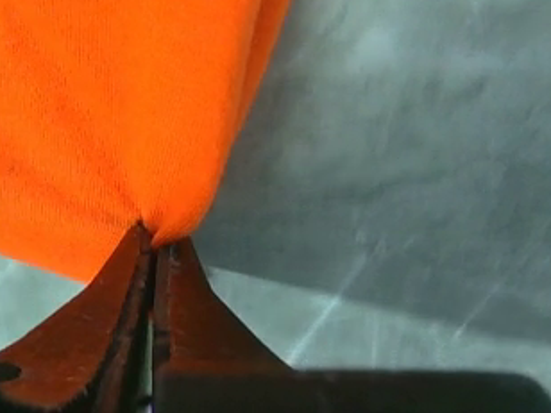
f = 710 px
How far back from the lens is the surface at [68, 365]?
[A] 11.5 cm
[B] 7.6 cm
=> [B]
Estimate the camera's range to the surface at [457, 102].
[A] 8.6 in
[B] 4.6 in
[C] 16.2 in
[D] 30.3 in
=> [B]
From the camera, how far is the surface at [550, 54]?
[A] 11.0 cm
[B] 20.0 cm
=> [A]
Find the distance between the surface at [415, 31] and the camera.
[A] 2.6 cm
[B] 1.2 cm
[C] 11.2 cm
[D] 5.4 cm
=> [C]
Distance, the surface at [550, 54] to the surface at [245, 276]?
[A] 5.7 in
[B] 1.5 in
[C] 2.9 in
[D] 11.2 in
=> [C]
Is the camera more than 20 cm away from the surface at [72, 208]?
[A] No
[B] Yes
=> [A]
